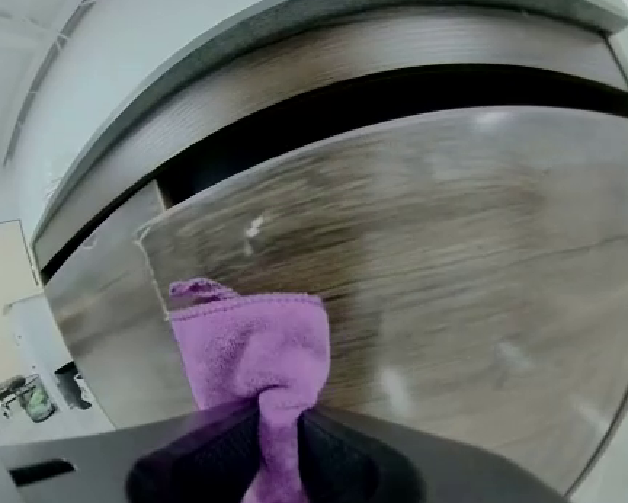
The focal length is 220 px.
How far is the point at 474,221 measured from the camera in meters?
0.09

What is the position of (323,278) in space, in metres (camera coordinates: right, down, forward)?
(0.004, 0.012, 0.100)

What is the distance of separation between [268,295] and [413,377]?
0.283 feet

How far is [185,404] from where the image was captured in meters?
0.17

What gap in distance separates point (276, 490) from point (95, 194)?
11.47 inches

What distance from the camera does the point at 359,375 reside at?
10.2cm

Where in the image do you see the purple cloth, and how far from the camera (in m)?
[252,343], 0.093 m

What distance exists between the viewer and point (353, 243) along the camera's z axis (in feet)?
0.32

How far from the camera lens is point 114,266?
0.553 ft

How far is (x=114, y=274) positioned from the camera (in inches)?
6.69

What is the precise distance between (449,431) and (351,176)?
15.4 centimetres

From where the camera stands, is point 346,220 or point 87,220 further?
point 87,220

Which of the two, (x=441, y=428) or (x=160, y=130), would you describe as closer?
(x=441, y=428)

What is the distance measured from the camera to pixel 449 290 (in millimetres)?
94

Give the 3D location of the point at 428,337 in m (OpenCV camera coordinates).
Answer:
(0.056, 0.039, 0.097)

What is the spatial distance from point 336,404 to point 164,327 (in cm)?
16.4

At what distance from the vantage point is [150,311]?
166 millimetres

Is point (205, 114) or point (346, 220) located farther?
point (205, 114)
